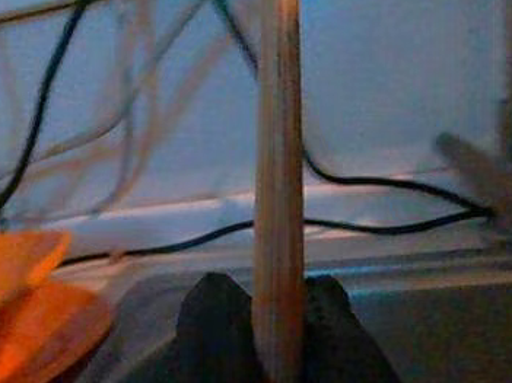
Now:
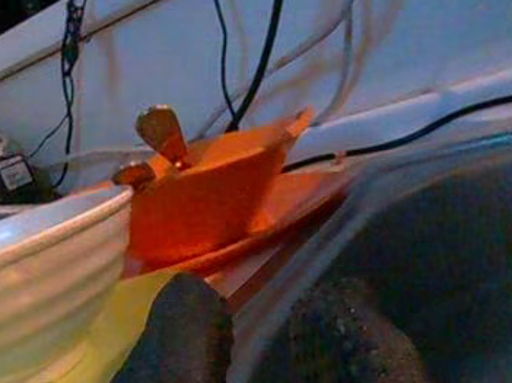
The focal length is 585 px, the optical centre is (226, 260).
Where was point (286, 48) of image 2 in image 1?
[60, 131]
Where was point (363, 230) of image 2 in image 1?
[123, 379]
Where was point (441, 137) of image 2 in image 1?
[221, 248]
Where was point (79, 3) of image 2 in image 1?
out of view
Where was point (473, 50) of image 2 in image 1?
[254, 165]
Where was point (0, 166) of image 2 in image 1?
out of view
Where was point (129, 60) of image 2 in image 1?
out of view
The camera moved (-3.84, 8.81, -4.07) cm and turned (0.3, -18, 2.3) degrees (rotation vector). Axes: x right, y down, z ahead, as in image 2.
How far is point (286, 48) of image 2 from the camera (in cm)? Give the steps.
Same point in image 1: (60, 131)
Lens distortion: small
Corrected for the turn = (60, 131) rotated by (-0.3, 18, -2.3) degrees = (243, 142)
Parallax in y = 142 - 48 = 94 px
Pixels from centre = 142 - 260 = -118 px
Depth = (focal length * move down - pixels from centre * move ahead) / parallax = (585 * 8.81 - (-118) * (-4.07)) / 94 = (5153.85 - 480.26) / 94 = 4673.59 / 94 = 49.7 cm
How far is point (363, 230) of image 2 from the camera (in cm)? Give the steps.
Same point in image 1: (123, 379)
Lens distortion: small
Corrected for the turn = (123, 379) rotated by (-0.3, 18, -2.3) degrees = (313, 382)
Parallax in y = 382 - 230 = 152 px
Pixels from centre = 382 - 260 = 122 px
Depth = (focal length * move down - pixels from centre * move ahead) / parallax = (585 * 8.81 - 122 * (-4.07)) / 152 = (5153.85 - (-496.54)) / 152 = 5650.39 / 152 = 37.2 cm
